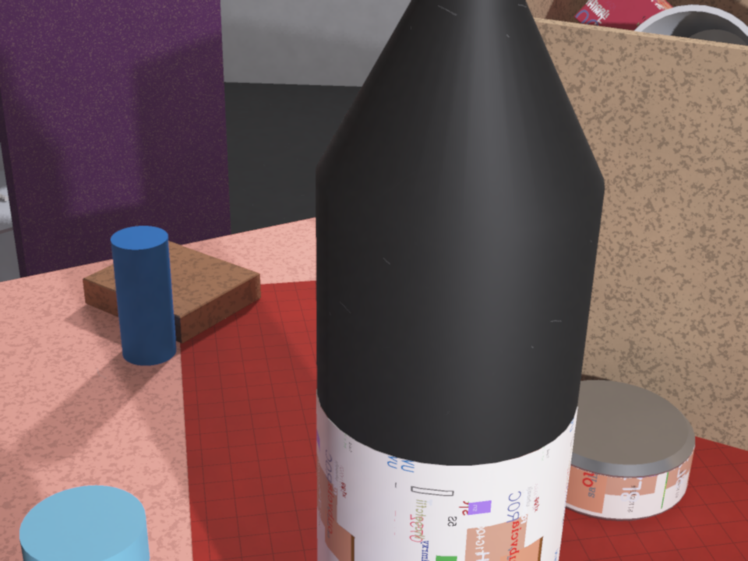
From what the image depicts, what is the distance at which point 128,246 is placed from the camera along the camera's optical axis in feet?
2.073

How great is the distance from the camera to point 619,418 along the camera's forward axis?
561 mm

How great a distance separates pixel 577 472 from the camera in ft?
1.744

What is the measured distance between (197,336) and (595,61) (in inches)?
12.19

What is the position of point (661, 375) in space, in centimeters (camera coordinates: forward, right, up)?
(60.3, 16.2, -5.3)

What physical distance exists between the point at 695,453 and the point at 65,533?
16.55 inches

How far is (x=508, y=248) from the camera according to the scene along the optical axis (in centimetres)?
29.3

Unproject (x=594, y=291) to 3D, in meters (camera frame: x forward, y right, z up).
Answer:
(0.601, 0.124, -0.006)

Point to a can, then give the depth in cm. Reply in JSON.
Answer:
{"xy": [627, 453], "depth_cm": 53.4}

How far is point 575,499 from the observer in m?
0.539

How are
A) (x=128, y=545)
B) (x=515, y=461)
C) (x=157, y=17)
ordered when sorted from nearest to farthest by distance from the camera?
(x=128, y=545)
(x=515, y=461)
(x=157, y=17)

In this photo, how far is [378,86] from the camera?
305 mm

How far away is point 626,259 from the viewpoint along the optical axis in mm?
585

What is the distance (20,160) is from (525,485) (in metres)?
1.529

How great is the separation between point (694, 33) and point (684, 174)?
13.6 cm

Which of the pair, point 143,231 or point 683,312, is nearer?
point 683,312

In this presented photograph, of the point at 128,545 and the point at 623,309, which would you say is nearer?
the point at 128,545

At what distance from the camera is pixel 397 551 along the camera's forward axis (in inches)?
13.55
